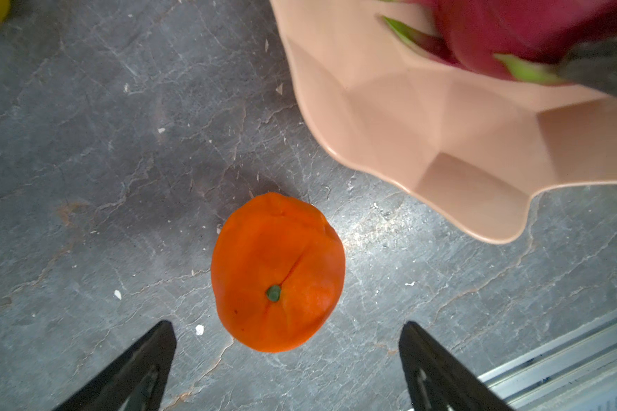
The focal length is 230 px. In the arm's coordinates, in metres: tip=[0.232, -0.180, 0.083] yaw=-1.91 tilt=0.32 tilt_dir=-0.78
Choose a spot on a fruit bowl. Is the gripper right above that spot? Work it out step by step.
Fruit bowl: at (473, 140)
Going straight down, the gripper lands at: (280, 322)
Gap right in the picture ≈ 0.124 m
Gap up in the picture ≈ 0.076 m
Picture right, in the arm's axes = (cos(yaw), sin(yaw)) = (cos(-1.91), sin(-1.91)) = (-0.333, -0.943)
Picture up, in the arm's axes = (-sin(yaw), cos(yaw)) = (0.943, -0.333)
Move = gap right × picture right + gap up × picture up = 0.124 × (-0.333, -0.943) + 0.076 × (0.943, -0.333) = (0.030, -0.142) m
Target = tip + move = (0.232, -0.180) + (0.030, -0.142) = (0.262, -0.322) m
Distance to move = √(0.030² + (-0.142)²) = 0.145 m
Lined up (within 0.02 m)? 0.145 ≥ 0.02, so no
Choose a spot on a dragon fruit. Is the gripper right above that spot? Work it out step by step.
Dragon fruit: at (508, 40)
Going straight down, the gripper lands at: (280, 322)
Gap right in the picture ≈ 0.102 m
Gap up in the picture ≈ 0.114 m
Picture right, in the arm's axes = (cos(yaw), sin(yaw)) = (cos(-1.91), sin(-1.91)) = (-0.333, -0.943)
Picture up, in the arm's axes = (-sin(yaw), cos(yaw)) = (0.943, -0.333)
Move = gap right × picture right + gap up × picture up = 0.102 × (-0.333, -0.943) + 0.114 × (0.943, -0.333) = (0.074, -0.134) m
Target = tip + move = (0.232, -0.180) + (0.074, -0.134) = (0.306, -0.314) m
Distance to move = √(0.074² + (-0.134)²) = 0.153 m
Lined up (within 0.02 m)? 0.153 ≥ 0.02, so no
